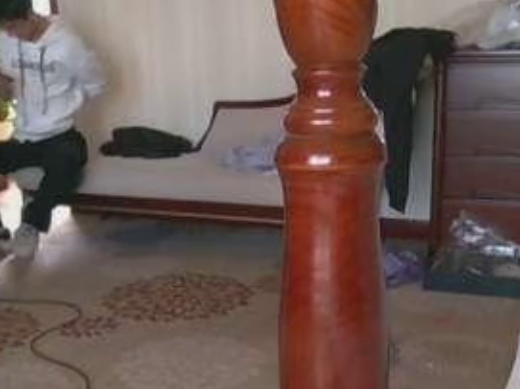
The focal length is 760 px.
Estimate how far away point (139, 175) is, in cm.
350.0
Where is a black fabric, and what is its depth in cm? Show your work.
Pixel: (131, 140)
Opposite edges: (110, 140), (193, 145)
Size in pixels = √((193 − 110)² + (145 − 140)²) = 83 px
True size ≈ 42.5 cm
Distance from the camera = focal length × true size ÷ size in pixels = 760 × 42.5 ÷ 83 = 389.2 cm
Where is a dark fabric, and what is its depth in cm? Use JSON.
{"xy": [396, 58], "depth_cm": 272.7}
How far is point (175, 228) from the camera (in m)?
3.963
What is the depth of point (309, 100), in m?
0.576
